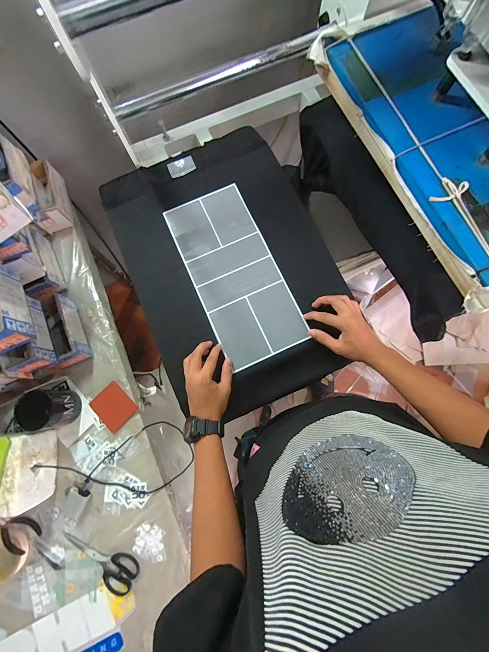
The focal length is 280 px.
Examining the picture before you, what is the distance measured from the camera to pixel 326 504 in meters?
0.25

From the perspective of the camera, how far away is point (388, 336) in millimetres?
1397

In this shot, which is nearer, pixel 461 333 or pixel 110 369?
pixel 110 369

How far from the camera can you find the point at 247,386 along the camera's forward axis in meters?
0.56

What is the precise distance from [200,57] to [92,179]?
1.536ft

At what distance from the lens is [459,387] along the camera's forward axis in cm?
137.2

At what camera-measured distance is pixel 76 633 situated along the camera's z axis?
22.28 inches

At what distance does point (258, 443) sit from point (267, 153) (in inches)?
25.03

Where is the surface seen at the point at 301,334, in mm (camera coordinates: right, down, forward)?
(111, 17, 543)

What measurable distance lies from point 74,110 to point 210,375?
77.9 centimetres

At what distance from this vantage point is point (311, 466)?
11.82 inches

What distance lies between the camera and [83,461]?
2.071 ft

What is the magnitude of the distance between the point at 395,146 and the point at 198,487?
658 millimetres

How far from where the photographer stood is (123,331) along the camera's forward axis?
143.6cm

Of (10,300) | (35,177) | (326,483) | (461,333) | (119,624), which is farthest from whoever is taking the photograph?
(461,333)

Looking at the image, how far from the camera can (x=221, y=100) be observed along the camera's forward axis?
0.80 meters

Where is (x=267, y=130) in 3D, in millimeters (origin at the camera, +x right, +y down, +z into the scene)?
(82, -702, 992)

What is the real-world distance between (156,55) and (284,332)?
81.5 cm

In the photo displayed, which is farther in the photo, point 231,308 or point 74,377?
point 74,377

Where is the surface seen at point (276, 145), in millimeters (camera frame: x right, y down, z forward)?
(117, -665, 1020)

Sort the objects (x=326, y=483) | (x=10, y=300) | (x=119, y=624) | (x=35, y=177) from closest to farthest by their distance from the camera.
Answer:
1. (x=326, y=483)
2. (x=10, y=300)
3. (x=119, y=624)
4. (x=35, y=177)

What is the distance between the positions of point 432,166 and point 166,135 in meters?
0.68

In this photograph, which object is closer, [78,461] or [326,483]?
[326,483]
